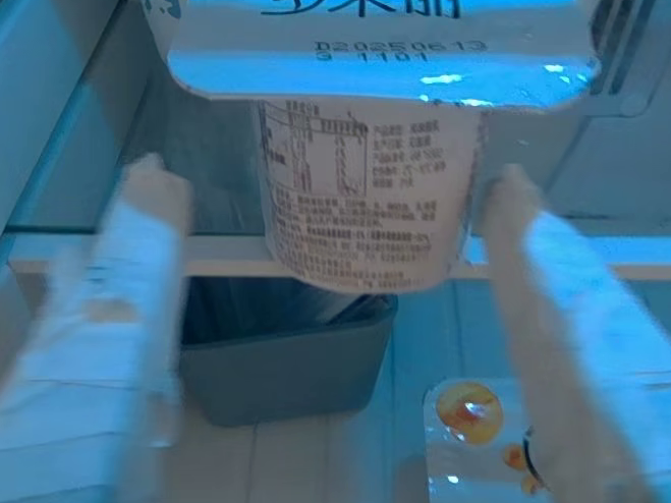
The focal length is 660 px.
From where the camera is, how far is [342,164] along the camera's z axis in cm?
11.4

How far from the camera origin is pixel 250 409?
0.278 meters

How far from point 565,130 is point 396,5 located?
22.9 cm

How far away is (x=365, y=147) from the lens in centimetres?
11.0

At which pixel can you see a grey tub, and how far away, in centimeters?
(287, 360), 25.5 centimeters

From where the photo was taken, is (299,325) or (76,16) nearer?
(76,16)

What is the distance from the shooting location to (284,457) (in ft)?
0.915

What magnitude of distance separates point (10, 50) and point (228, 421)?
6.95 inches

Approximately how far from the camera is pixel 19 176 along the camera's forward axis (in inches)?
6.87

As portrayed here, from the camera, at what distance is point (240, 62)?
9.7 cm

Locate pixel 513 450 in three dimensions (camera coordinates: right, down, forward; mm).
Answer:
(56, 63, 217)

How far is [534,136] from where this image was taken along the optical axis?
12.19 inches

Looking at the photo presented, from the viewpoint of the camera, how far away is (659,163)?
32.5 centimetres

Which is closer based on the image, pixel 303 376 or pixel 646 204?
pixel 303 376

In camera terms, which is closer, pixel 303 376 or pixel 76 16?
pixel 76 16

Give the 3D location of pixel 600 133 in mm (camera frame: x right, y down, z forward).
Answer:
(120, -54, 313)

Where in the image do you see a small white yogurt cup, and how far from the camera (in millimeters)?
(368, 175), 115 millimeters

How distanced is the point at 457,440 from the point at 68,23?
0.177 m

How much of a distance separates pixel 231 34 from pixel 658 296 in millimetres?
297
